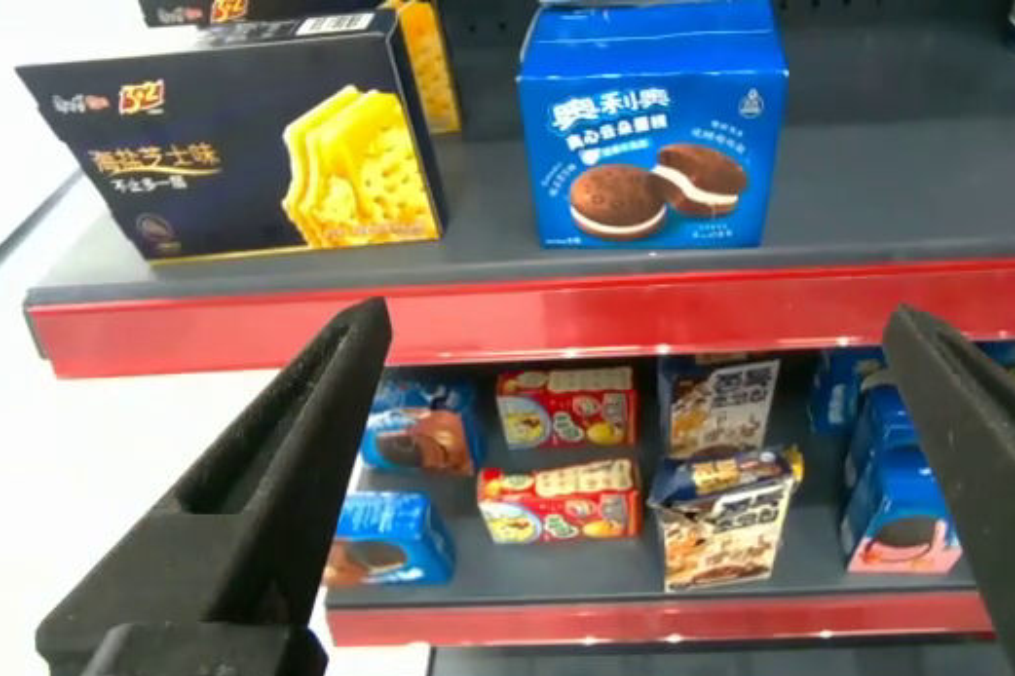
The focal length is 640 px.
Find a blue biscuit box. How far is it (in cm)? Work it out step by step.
Location: (649, 80)
Opposite edges: (525, 123), (782, 123)
Apparent size = 782 - 525 = 257 px
Real size ~ 10.8 cm
Distance from the camera = focal length * real size / apparent size = 640 * 10.8 / 257 = 26.9 cm
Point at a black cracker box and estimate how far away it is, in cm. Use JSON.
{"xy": [246, 137], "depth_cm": 28.9}
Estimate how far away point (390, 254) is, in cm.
32.5
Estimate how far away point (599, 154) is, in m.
0.282
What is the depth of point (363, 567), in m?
0.596
